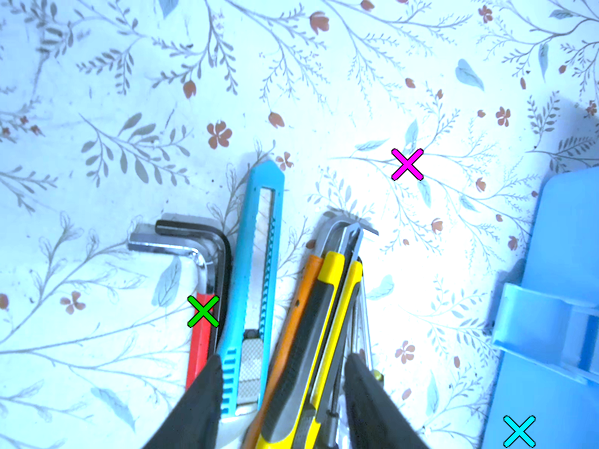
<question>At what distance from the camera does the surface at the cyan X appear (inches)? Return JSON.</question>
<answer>{"result_in": 7.7}</answer>
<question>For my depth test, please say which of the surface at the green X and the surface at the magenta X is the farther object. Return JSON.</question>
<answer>{"result": "surface at the magenta X"}</answer>
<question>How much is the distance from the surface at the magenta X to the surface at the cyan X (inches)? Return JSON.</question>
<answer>{"result_in": 7.9}</answer>
